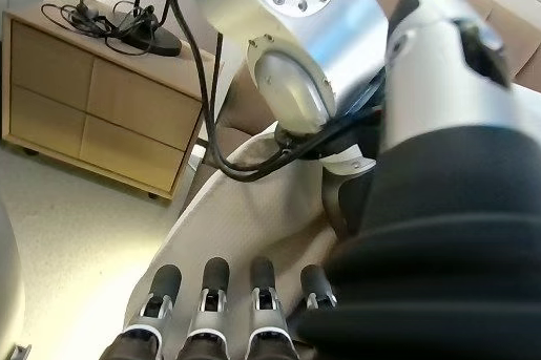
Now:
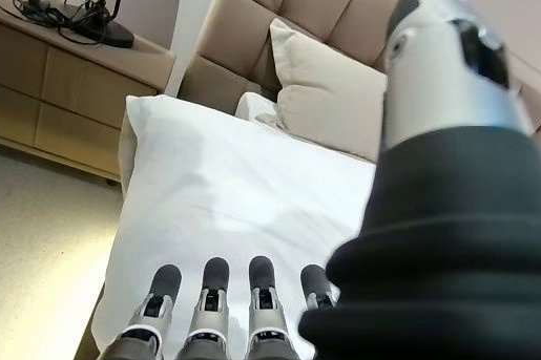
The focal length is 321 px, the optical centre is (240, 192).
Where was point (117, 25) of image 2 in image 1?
[165, 32]
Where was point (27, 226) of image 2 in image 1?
[68, 243]
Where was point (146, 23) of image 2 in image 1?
[194, 28]
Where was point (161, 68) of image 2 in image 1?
[207, 77]
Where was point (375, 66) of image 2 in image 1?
hidden
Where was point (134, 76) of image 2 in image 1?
[179, 87]
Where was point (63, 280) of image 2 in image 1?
[99, 305]
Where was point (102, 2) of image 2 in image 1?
[150, 9]
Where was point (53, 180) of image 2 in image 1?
[95, 192]
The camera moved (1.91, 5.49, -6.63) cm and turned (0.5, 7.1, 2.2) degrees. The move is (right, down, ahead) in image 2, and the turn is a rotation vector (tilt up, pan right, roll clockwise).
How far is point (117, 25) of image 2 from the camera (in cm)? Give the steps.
Match in image 1: (165, 32)
Lens distortion: small
Without the rotation = (165, 32) rotated by (-0.5, -7.1, -2.2) degrees = (116, 33)
Disparity in y = 33 - 25 = 8 px, too small to triangulate
Depth by eye ~ 89.4 cm
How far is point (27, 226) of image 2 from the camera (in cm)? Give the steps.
Match in image 1: (68, 243)
Lens distortion: small
Without the rotation = (68, 243) rotated by (-0.5, -7.1, -2.2) degrees = (15, 258)
Disparity in y = 258 - 226 = 32 px
Pixels from centre = 258 - 192 = 66 px
Depth = (focal length * move down - pixels from centre * move ahead) / disparity = (321 * 5.49 - 66 * (-6.63)) / 32 = (1762.29 - (-437.58)) / 32 = 2199.87 / 32 = 68.7 cm
